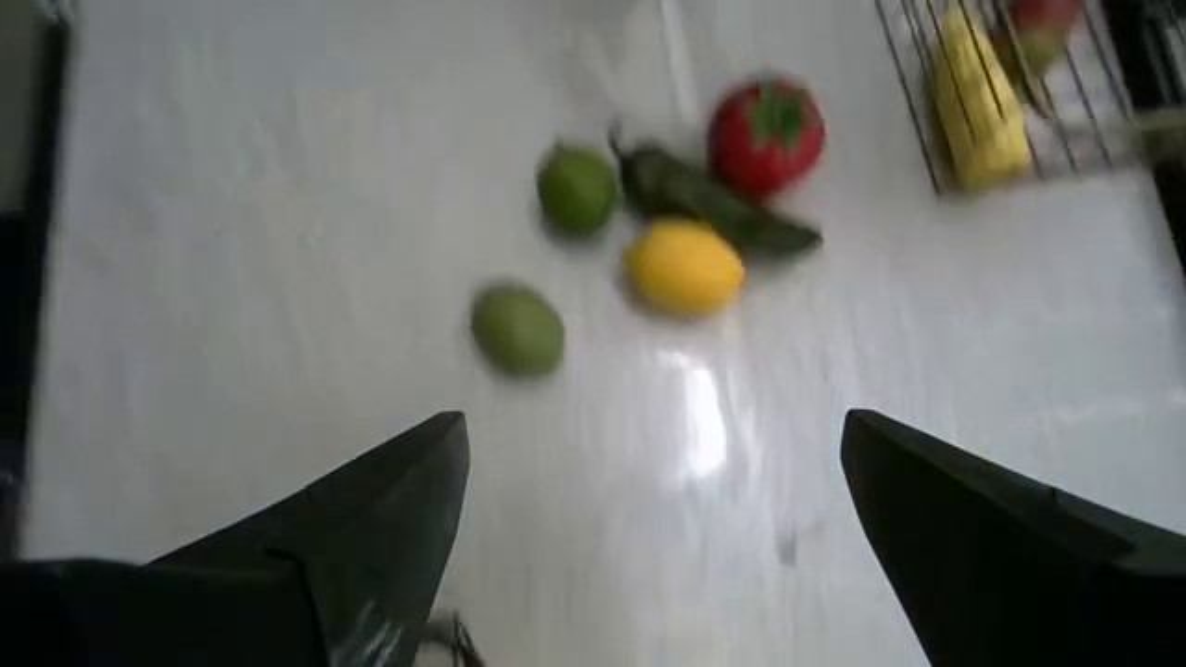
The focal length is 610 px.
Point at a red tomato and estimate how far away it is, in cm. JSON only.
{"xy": [768, 121], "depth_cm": 34.1}
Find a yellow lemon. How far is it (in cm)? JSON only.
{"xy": [686, 267], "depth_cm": 33.5}
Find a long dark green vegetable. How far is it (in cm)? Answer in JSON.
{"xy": [669, 188], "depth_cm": 35.4}
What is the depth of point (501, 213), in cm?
38.5
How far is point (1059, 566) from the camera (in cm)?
6.2
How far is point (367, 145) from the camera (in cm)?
39.0
